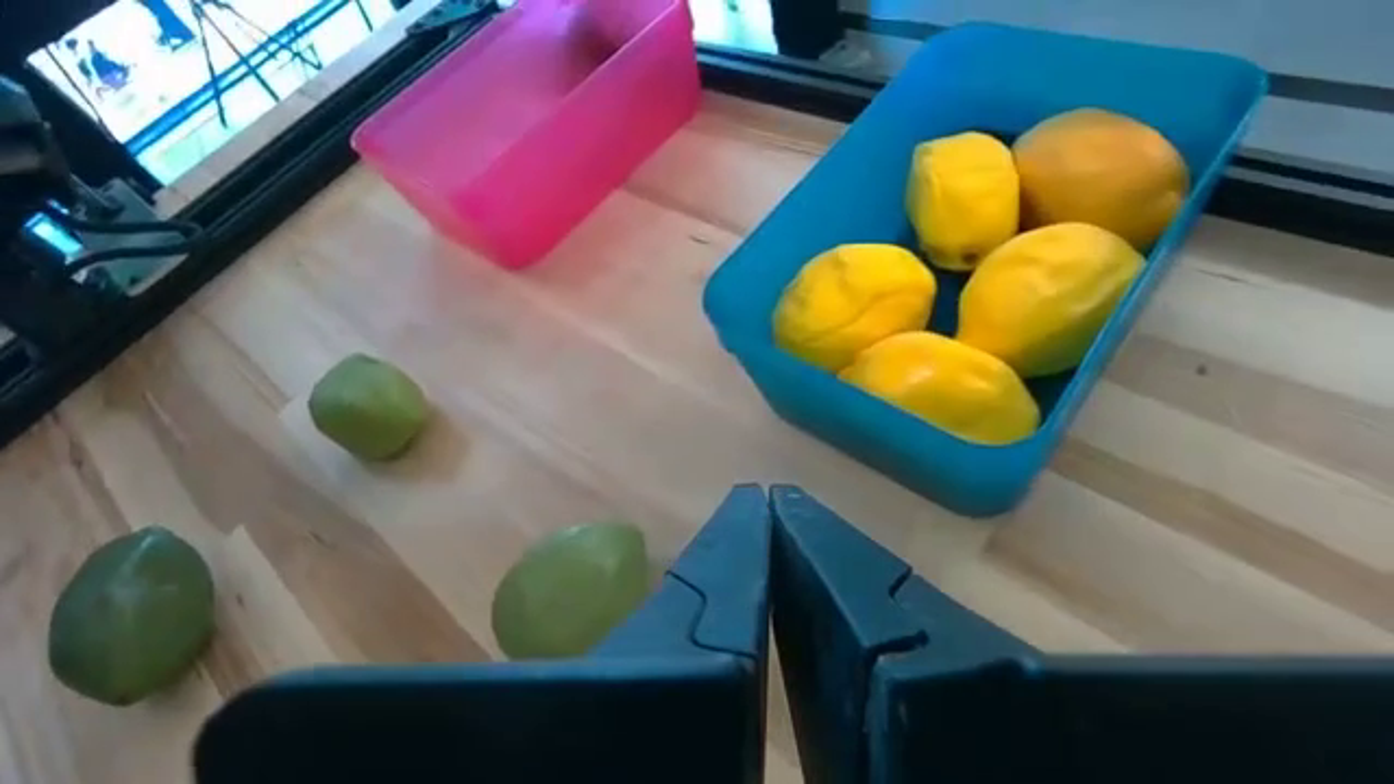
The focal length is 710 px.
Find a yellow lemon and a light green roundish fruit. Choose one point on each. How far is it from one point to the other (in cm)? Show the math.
Yellow lemon: pixel (859, 295), depth ≈ 26.4 cm
Light green roundish fruit: pixel (133, 610), depth ≈ 28.1 cm
Difference across the image ≈ 31.4 cm
Depth difference = 28.1 - 26.4 = 1.7 cm
Total distance = √(difference across the image² + depth difference²) = √(31.4² + 1.7²) = 31.4 cm
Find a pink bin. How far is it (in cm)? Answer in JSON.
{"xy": [549, 57], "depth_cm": 47.2}
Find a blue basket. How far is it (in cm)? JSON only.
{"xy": [994, 77], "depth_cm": 30.6}
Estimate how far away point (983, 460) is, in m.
0.198
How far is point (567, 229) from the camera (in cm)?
40.3
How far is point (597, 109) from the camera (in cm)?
37.7
